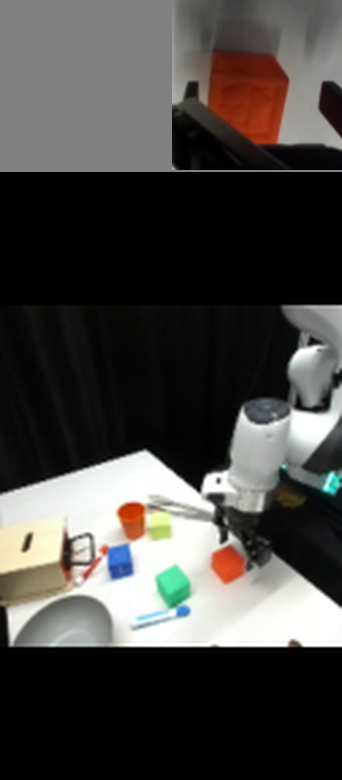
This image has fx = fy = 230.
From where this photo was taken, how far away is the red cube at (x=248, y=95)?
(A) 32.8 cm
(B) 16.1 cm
B
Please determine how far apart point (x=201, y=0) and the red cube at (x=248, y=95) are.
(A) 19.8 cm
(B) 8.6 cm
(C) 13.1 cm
B
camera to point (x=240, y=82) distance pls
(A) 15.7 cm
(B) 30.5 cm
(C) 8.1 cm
A
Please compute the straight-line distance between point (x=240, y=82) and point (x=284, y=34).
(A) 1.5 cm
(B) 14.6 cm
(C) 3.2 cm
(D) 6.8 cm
D
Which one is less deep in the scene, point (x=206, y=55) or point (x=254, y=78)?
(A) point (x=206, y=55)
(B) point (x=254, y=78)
B
